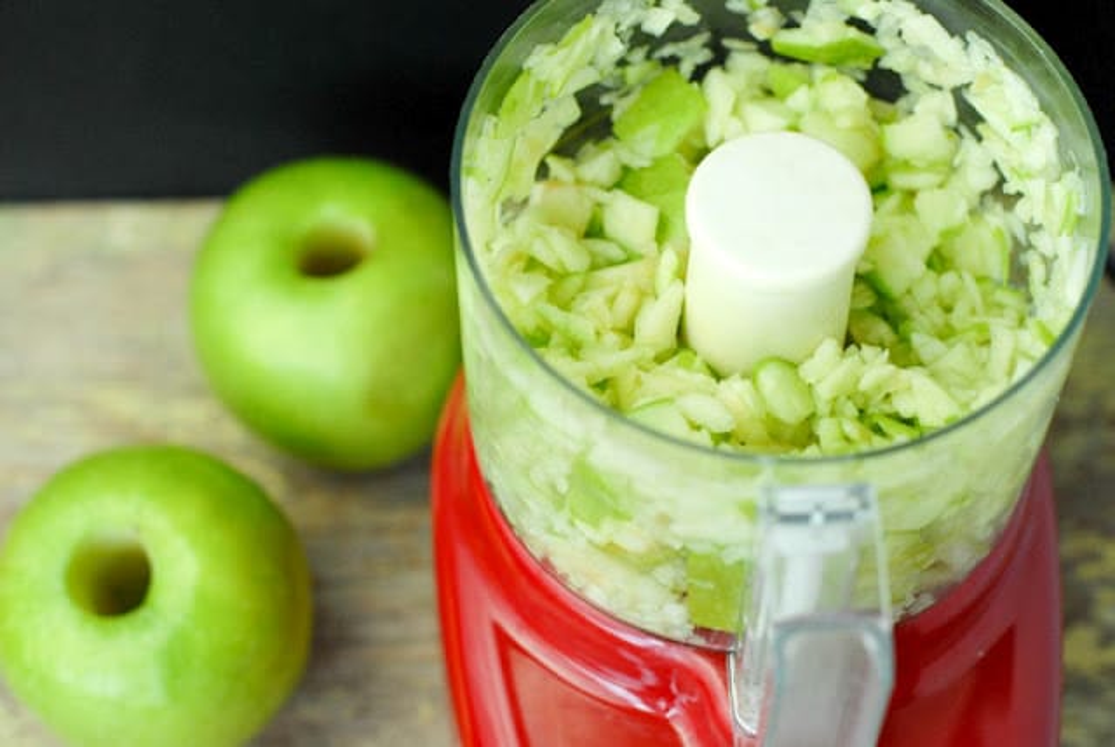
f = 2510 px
farther from camera: the surface at (828, 370) than the green apple at (330, 310)? True or false?
Answer:
False
farther from camera: the apple stem hole at (108, 575) than the surface at (11, 176)? True or false?
Answer:
False
farther from camera: the surface at (631, 223) than the surface at (54, 117)? True or false?
Answer:
False
what's the real distance the green apple at (330, 310) to the apple stem hole at (108, 575)
Round it.
Answer:
About 8 centimetres
